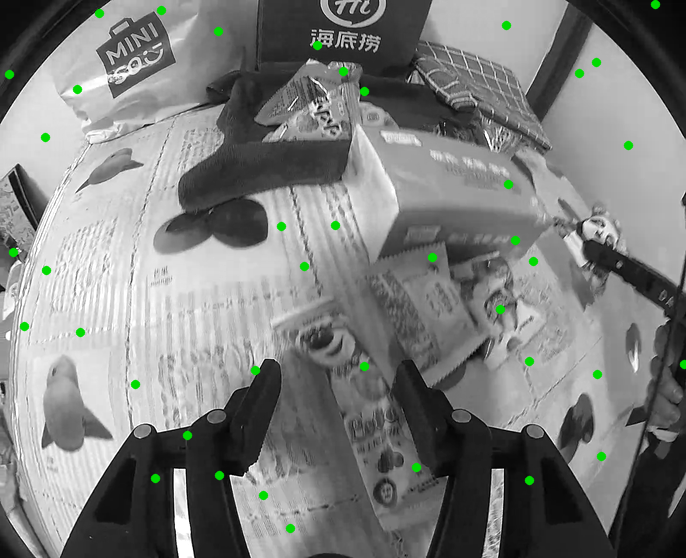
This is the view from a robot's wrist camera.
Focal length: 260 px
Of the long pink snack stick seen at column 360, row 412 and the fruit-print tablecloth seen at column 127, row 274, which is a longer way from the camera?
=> fruit-print tablecloth
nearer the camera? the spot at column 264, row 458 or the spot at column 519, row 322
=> spot at column 264, row 458
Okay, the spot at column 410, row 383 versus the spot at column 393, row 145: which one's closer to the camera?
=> spot at column 410, row 383
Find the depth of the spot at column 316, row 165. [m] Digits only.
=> 0.179
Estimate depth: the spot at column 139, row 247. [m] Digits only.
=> 0.144
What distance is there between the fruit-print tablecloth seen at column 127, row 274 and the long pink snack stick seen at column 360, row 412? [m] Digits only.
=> 0.166
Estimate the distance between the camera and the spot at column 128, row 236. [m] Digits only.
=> 0.146
